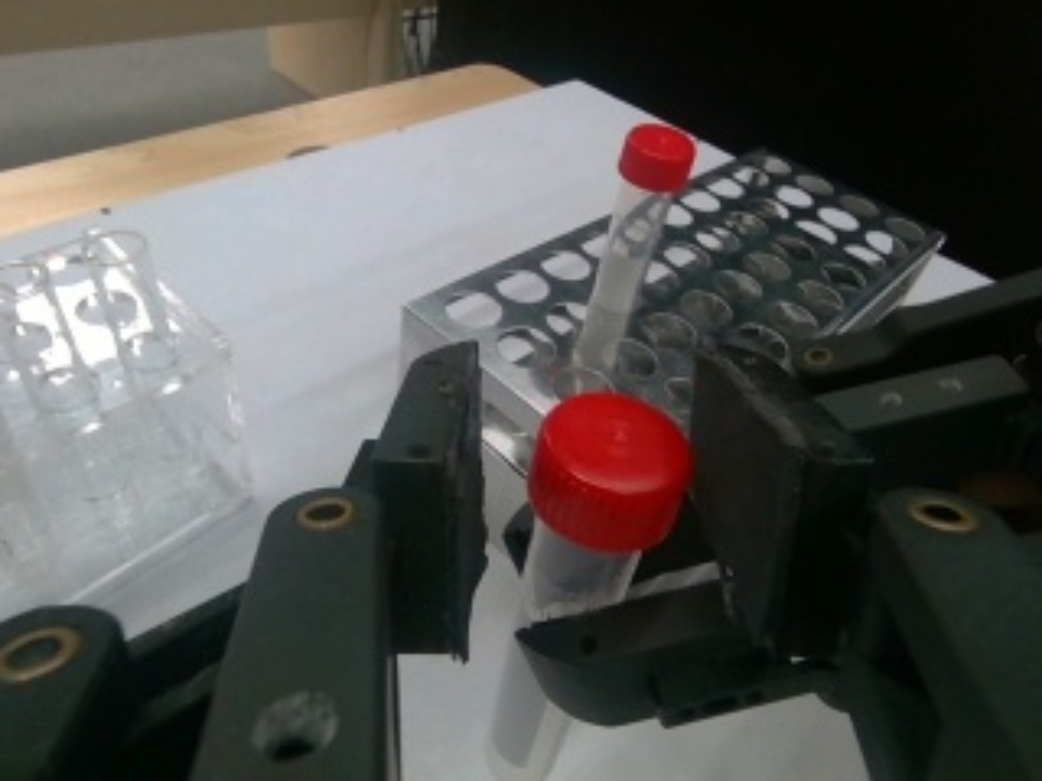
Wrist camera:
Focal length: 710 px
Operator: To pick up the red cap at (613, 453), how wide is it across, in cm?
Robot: About 2.0 cm.
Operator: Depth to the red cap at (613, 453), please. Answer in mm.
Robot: About 92 mm.
